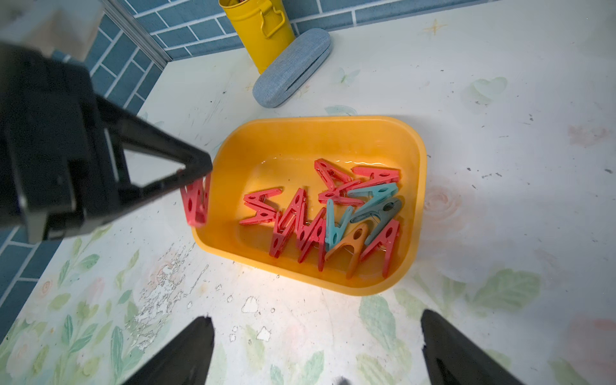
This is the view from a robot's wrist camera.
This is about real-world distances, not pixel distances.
Straight-line distance, the spot at (196,63) to the spot at (111,19): 194 millimeters.
In this image, the depth of the spot at (111,19) is roughly 501 millimeters.
The spot at (196,63) appears at a camera distance of 537 millimeters.
From the viewpoint of this photo, the spot at (517,237) is 205 millimeters away.
In this image, the depth of the spot at (275,276) is roughly 268 millimeters.
The spot at (253,187) and the spot at (376,265) differ in depth, and the closer of them is the spot at (376,265).
Along the camera's viewing axis, the spot at (230,119) is 414 millimeters out.
